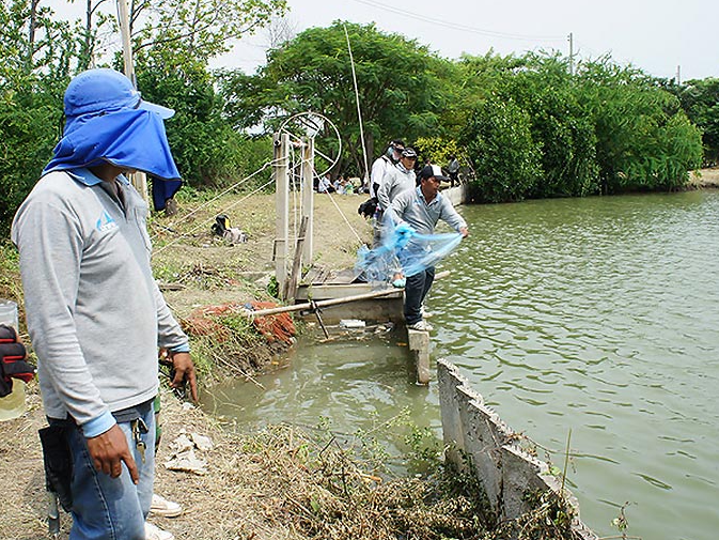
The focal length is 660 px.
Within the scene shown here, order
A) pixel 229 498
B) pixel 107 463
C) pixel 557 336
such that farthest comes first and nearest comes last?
pixel 557 336 → pixel 229 498 → pixel 107 463

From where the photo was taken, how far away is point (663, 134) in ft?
109

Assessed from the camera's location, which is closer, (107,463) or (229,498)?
(107,463)

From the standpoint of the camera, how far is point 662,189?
34.3 m

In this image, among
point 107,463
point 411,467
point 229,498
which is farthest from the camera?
point 411,467

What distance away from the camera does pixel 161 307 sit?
2.59 meters

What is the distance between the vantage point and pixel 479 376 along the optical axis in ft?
23.9

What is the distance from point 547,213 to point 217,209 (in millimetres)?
13510

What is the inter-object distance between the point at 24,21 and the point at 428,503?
11.3m

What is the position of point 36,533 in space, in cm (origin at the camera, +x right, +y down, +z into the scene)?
(-152, 124, 312)

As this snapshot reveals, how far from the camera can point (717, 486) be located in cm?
499

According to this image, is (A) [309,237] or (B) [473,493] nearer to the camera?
(B) [473,493]

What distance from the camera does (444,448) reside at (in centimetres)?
484

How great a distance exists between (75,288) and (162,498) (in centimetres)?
187

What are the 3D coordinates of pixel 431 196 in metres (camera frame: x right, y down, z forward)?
(0.72, -0.74, 6.69)

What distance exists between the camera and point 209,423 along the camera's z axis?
15.7 ft

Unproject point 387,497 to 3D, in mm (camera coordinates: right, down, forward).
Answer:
(162, 1327, 3868)

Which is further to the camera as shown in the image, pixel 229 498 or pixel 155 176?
pixel 229 498

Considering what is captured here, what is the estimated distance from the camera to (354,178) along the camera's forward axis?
30359 mm

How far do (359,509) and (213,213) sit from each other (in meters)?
12.6

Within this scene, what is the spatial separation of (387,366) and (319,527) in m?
3.83

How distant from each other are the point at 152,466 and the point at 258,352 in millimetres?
4650

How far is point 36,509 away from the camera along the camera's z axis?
330 centimetres
